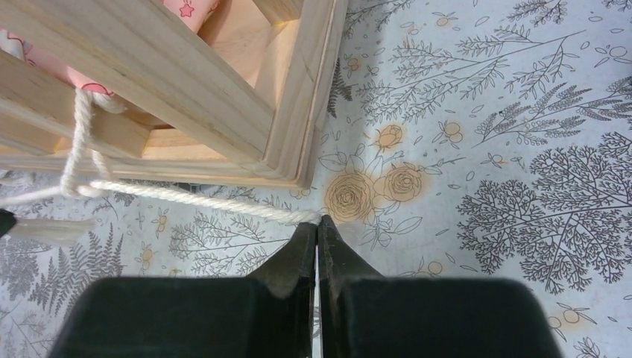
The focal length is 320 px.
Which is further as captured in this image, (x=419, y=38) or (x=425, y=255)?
(x=419, y=38)

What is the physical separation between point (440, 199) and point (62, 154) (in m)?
0.246

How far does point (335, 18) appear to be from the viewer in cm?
17.7

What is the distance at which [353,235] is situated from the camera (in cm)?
23.4

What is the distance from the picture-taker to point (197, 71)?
9.9cm

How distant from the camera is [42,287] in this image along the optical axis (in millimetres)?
370

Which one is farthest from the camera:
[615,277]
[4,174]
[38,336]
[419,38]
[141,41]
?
[4,174]

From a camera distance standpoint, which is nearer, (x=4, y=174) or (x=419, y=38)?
(x=419, y=38)

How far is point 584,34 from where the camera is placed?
0.211 meters

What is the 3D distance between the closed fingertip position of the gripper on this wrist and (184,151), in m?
0.071

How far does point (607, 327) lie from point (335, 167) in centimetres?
18.6

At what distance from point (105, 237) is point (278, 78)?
320mm

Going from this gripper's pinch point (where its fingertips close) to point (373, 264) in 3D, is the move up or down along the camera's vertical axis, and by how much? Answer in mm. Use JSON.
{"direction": "down", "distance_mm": 38}

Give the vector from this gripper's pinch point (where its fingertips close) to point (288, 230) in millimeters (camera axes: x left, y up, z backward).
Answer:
(24, -20, -108)

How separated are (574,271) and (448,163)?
0.093 m

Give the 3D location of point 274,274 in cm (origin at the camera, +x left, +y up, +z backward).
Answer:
(1.1, -2.3, -8.0)

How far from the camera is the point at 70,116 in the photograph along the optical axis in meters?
0.137

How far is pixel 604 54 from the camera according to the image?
0.202m

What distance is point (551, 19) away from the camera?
0.223m

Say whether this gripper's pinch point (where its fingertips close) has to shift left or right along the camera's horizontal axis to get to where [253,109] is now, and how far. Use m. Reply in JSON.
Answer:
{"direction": "left", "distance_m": 0.024}

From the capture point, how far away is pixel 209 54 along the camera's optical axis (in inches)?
4.01

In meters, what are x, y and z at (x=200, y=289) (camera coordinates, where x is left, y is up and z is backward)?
(0.012, -0.011, -0.033)

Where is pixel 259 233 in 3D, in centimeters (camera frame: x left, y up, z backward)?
(4.9, -4.2, -26.9)

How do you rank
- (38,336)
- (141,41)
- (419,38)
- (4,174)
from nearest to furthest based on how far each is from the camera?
(141,41) → (419,38) → (38,336) → (4,174)

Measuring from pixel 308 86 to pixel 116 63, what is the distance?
3.65 inches

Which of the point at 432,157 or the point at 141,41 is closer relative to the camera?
the point at 141,41

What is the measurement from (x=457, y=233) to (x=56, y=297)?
0.420 m
